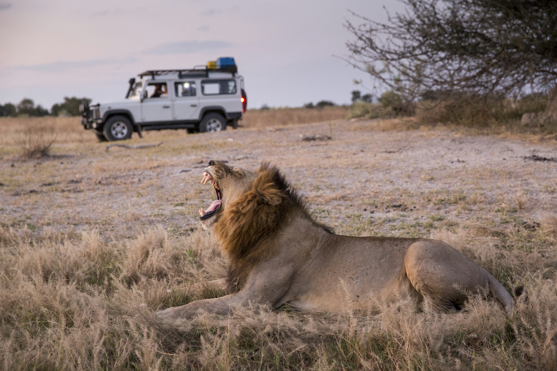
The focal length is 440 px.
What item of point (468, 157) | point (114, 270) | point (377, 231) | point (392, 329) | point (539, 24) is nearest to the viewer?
point (392, 329)

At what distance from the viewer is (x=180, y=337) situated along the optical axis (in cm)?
285

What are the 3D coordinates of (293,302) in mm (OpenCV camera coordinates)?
(112, 872, 3265)

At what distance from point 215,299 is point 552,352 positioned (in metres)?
2.11

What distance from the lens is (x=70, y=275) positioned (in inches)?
163

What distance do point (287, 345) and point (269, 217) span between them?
95 cm

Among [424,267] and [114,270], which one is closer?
[424,267]

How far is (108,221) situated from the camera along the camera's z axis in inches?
241

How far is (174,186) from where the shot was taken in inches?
326

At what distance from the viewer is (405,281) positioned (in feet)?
10.1

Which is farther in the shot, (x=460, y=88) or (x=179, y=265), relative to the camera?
(x=460, y=88)

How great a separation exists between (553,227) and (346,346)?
3.50 m

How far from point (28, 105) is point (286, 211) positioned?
183 ft

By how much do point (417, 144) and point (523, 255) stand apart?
7885mm

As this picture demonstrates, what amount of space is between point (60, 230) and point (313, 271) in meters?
3.99

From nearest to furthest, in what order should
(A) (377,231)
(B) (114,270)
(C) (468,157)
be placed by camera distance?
(B) (114,270) < (A) (377,231) < (C) (468,157)

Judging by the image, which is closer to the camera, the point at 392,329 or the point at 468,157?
the point at 392,329

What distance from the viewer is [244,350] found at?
8.85 ft

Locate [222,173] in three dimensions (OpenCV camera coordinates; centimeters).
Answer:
(-45, -10, 349)

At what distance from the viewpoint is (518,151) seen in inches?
399

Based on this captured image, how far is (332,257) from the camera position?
129 inches

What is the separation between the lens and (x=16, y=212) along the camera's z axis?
676cm

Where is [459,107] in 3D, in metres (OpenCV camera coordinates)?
(6.05, -2.61, 14.60)
